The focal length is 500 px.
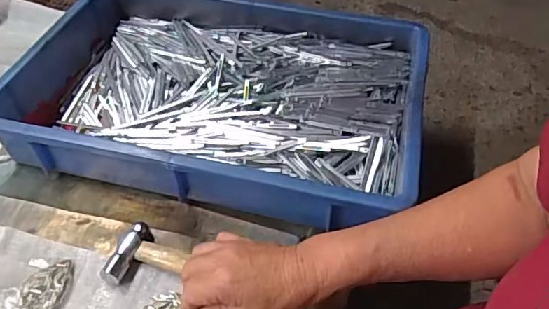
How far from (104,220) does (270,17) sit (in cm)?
31.4

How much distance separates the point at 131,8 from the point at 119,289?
1.257 feet

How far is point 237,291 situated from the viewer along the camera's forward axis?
367 mm

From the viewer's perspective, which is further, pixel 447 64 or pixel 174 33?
pixel 447 64

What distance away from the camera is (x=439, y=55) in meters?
1.444

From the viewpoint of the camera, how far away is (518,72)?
1395 mm

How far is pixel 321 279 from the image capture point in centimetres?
37.3

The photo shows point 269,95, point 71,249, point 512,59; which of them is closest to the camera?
point 71,249

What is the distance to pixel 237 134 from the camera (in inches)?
20.48

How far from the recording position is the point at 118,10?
0.660 metres

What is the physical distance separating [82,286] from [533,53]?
1400 mm

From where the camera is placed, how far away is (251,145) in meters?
0.511

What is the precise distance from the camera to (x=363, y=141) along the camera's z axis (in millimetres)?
503

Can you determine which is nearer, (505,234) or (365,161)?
(505,234)

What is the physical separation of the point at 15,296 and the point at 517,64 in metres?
1.389

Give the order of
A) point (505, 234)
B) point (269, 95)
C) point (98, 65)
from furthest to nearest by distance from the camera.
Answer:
point (98, 65) > point (269, 95) > point (505, 234)

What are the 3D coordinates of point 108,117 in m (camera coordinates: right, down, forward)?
(-0.190, -0.043, 0.573)

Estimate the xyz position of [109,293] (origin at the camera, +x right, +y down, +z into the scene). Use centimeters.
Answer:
(-14.4, 12.1, 44.3)

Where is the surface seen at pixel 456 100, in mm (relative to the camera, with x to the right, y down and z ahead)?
(492, -147, 1343)

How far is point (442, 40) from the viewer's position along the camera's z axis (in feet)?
4.881

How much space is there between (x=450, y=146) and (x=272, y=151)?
2.887ft

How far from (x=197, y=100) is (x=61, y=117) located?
158 millimetres

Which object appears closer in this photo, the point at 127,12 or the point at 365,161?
the point at 365,161
